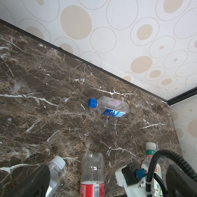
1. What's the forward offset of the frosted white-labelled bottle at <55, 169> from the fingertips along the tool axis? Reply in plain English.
About 11.6 cm, forward only.
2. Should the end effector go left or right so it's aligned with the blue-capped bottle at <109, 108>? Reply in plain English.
Confirmed: right.
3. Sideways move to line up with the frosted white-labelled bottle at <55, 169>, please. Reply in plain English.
Best guess: 11.4 cm to the left.
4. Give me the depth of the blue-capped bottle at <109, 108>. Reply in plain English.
Maybe 41.0 cm.
